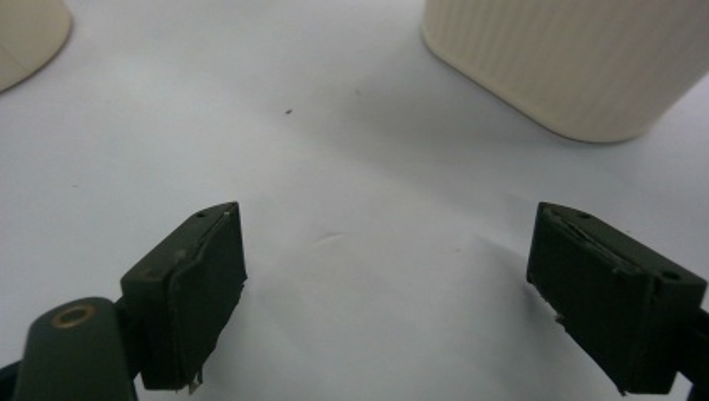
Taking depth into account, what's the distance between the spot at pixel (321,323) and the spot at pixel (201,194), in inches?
2.4

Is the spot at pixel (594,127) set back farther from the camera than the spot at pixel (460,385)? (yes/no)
Yes

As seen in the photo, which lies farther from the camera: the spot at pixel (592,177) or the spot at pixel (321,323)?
spot at pixel (592,177)

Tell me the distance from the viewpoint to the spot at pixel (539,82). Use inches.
4.8

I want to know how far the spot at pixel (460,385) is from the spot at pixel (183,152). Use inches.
4.7

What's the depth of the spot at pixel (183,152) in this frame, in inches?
5.2

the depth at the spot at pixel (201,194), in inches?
4.9

